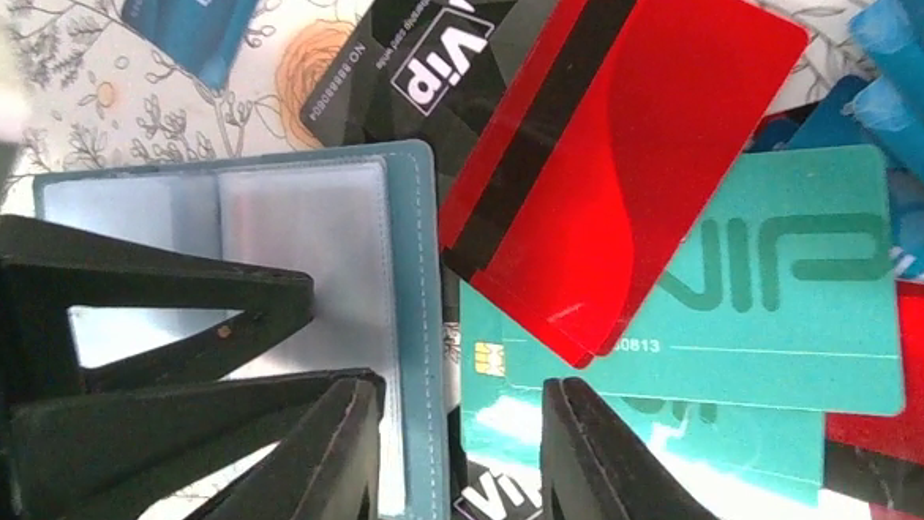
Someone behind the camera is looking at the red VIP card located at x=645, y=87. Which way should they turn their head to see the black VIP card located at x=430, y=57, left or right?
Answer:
left
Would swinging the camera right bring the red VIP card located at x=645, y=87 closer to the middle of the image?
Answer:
yes
